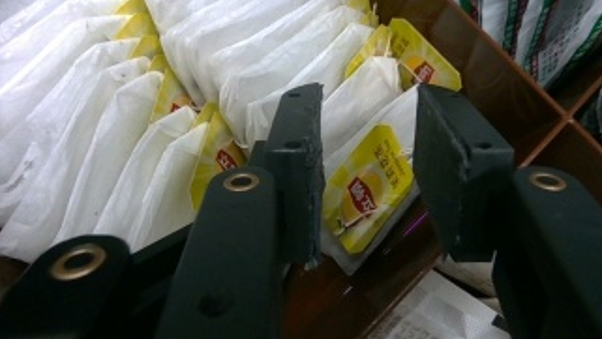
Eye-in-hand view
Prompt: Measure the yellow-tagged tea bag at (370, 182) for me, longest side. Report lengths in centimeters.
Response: 3.0 cm

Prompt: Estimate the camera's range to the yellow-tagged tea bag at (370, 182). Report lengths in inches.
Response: 4.4 in

